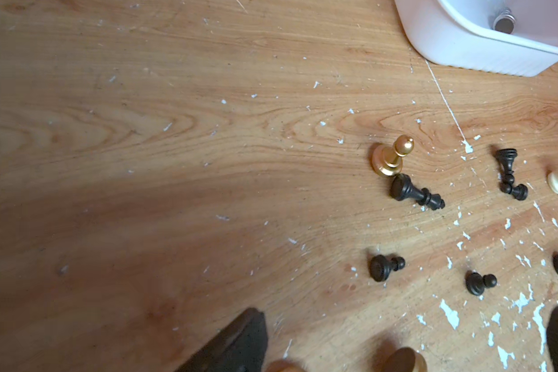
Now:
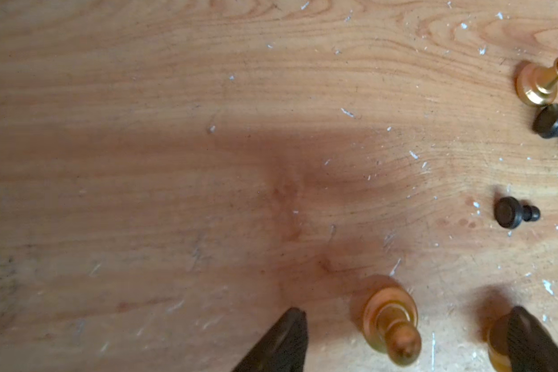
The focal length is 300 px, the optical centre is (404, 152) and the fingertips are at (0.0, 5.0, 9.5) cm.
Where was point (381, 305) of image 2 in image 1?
out of view
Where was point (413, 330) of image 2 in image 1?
out of view
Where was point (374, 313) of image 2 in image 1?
out of view
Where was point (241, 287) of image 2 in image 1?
out of view
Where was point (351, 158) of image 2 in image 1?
[231, 258]
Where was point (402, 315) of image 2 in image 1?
out of view
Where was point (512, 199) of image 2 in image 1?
[380, 256]
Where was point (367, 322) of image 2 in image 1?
out of view
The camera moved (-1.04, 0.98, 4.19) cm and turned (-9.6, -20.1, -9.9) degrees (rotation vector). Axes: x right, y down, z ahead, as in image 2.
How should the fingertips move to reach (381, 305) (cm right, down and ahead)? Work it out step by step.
In image 1: out of view, so can't triangulate
Depth ~ 13.0 cm
Right of the camera ~ -1.0 cm
Down from the camera ~ 6.2 cm
From the fingertips = (right, down, depth) - fingertips = (-1.0, 6.2, 13.0) - (0.0, 5.0, 9.5) = (-1.0, 1.2, 3.5) cm
Between the fingers? no
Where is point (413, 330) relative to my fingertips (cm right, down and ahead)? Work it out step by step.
In image 1: out of view, so can't triangulate
Depth ~ 10.8 cm
Right of the camera ~ 0.3 cm
Down from the camera ~ 6.0 cm
From the fingertips = (right, down, depth) - fingertips = (0.3, 6.0, 10.8) - (0.0, 5.0, 9.5) = (0.3, 1.0, 1.3) cm
Between the fingers? maybe
